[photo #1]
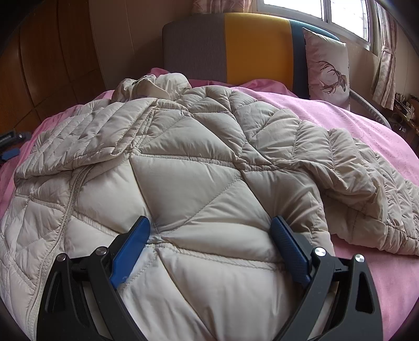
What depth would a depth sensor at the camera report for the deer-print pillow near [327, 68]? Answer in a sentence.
Relative to the camera, the deer-print pillow near [327, 68] sits at a depth of 54 cm.
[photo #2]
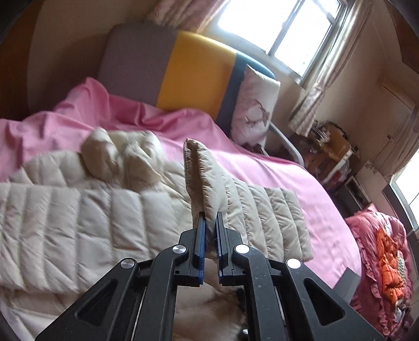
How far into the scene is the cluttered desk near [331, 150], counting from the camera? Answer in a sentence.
From where the picture was taken, the cluttered desk near [331, 150] is about 175 cm away.
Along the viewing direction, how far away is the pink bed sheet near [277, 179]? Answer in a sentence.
The depth at the pink bed sheet near [277, 179] is 53 cm.
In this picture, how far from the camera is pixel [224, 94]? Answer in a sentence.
The camera is separated from pixel [224, 94] by 98 cm.
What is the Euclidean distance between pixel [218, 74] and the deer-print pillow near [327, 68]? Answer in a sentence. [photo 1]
Going straight from pixel [218, 74] to the deer-print pillow near [327, 68] covers 63 cm.
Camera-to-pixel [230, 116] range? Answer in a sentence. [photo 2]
Relative to the camera, pixel [230, 116] sits at a depth of 107 cm.
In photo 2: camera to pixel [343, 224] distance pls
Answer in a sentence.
The distance from the camera to pixel [343, 224] comes out to 52 cm.
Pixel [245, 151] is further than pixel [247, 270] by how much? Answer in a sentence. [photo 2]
The depth gap between pixel [247, 270] and the farther pixel [245, 151] is 91 cm.
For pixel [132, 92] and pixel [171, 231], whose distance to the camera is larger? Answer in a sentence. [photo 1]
Of pixel [132, 92] and pixel [171, 231], the more remote from the camera is pixel [132, 92].
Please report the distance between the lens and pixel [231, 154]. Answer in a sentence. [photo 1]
Pixel [231, 154] has a depth from the camera of 13 cm.
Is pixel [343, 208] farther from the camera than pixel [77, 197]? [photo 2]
yes
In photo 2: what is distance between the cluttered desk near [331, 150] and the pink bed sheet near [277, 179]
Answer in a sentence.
The direct distance between the cluttered desk near [331, 150] and the pink bed sheet near [277, 179] works out to 186 cm.
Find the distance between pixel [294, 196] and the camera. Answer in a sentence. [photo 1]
The camera is separated from pixel [294, 196] by 10 cm.
